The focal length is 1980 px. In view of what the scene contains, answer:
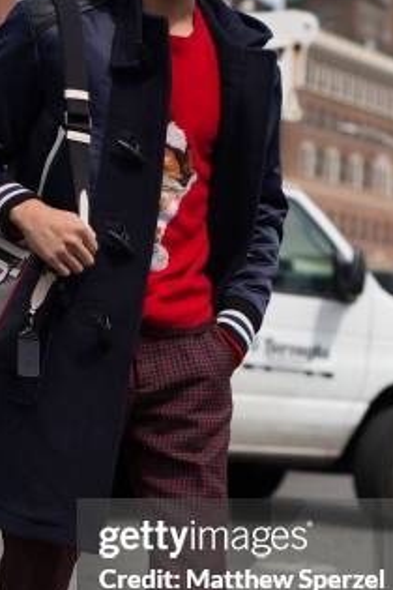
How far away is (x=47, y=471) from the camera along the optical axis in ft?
12.3

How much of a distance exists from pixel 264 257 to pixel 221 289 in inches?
5.3

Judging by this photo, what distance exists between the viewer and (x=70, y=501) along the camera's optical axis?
3759mm

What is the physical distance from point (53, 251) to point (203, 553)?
2.16ft

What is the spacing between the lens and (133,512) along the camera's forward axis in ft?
12.4

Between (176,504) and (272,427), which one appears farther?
(272,427)

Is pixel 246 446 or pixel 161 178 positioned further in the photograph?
pixel 246 446

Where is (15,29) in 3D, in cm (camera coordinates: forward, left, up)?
(383, 35, 51)

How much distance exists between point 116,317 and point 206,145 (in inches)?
16.6

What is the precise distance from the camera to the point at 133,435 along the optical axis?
386cm

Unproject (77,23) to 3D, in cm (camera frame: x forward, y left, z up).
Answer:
(377, 23, 51)

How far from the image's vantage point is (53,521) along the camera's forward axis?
3.75m

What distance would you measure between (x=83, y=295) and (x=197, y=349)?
0.28 metres

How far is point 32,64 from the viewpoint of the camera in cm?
381

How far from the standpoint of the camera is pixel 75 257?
12.0ft

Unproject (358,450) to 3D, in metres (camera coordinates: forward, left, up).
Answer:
(11.43, -0.93, -0.90)

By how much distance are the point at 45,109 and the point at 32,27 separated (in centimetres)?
16

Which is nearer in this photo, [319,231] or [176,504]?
[176,504]

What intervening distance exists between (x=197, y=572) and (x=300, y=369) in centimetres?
747

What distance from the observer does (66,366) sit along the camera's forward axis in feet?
12.3

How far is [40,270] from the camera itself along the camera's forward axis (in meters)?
3.75
